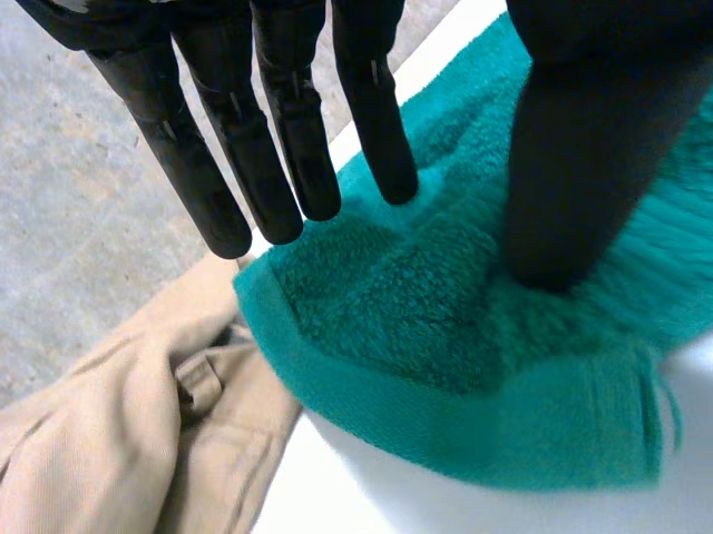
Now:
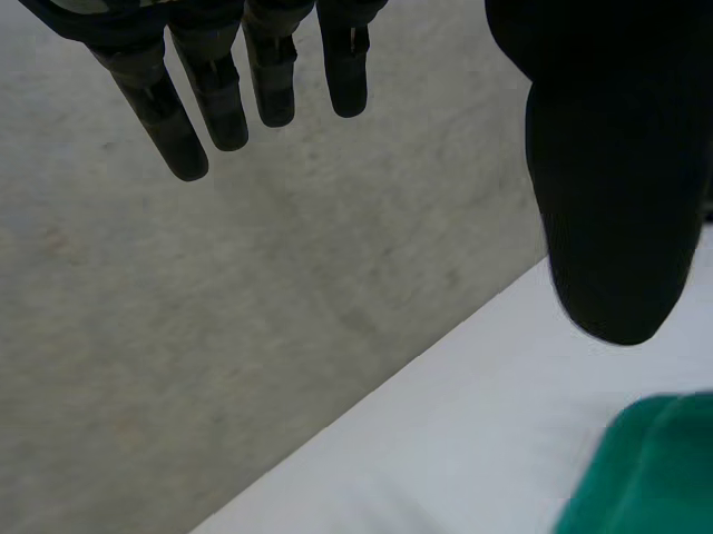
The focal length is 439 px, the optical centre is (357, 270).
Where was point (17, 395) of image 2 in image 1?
out of view
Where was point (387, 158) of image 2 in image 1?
out of view
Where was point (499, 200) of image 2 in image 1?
out of view
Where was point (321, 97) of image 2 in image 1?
out of view
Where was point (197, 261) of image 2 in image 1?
out of view
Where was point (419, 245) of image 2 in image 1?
out of view
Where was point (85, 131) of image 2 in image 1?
out of view
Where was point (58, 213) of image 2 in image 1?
out of view
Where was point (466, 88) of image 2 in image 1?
out of view
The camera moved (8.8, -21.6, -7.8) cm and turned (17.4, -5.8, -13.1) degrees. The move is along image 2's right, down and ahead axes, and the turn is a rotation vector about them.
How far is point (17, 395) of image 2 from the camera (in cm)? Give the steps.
In image 1: out of view, so can't triangulate
Depth: about 52.0 cm
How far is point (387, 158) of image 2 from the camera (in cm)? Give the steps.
In image 1: out of view, so can't triangulate
Depth: about 70.9 cm
